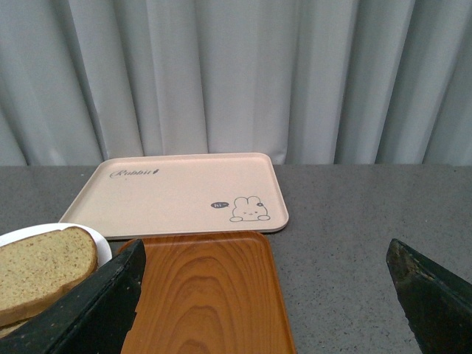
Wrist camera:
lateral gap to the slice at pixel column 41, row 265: left: 22.7 centimetres
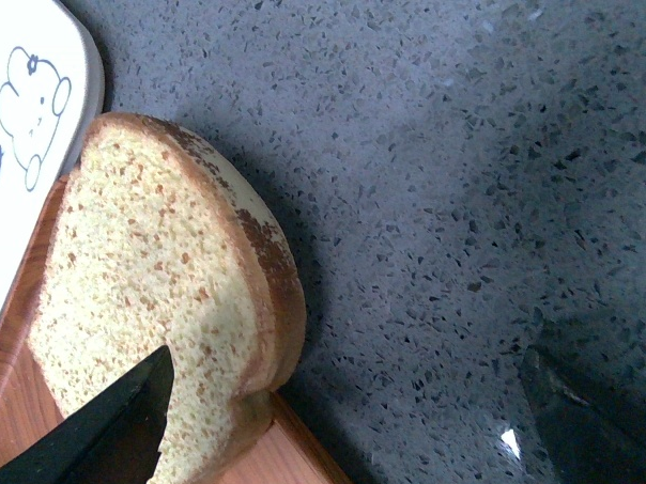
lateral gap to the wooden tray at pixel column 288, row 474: left: 1.3 centimetres
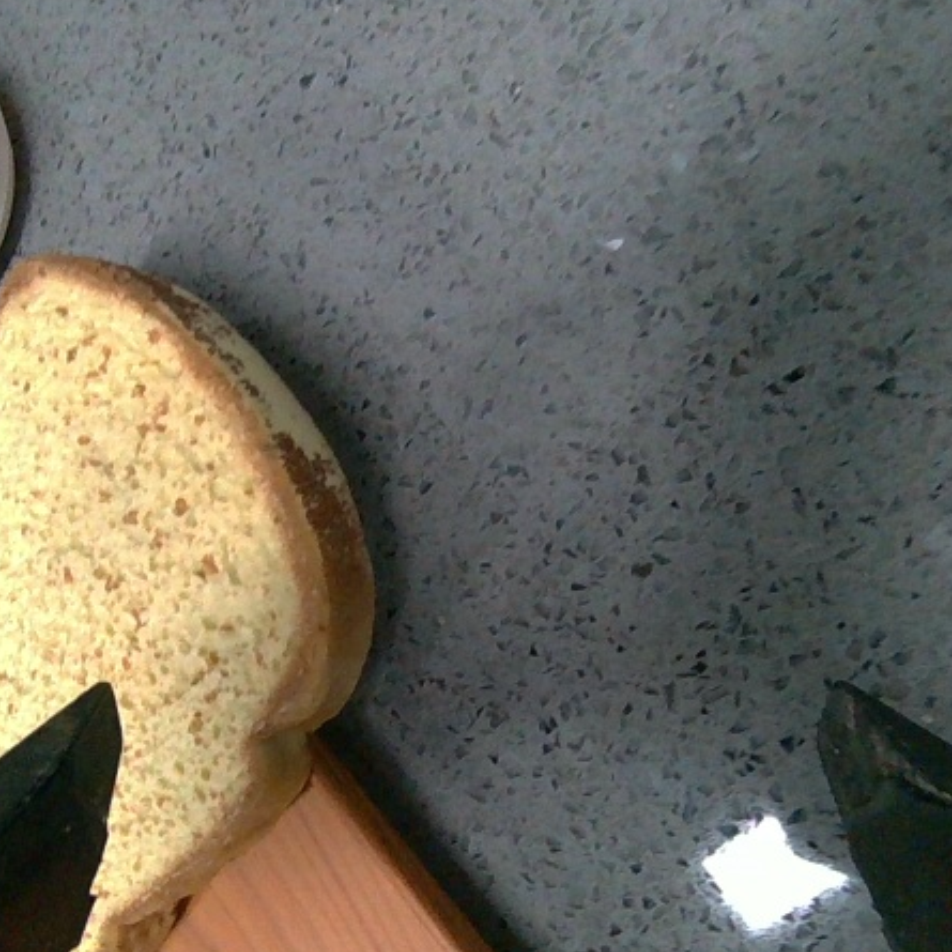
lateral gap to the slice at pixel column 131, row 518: left: 5.1 centimetres
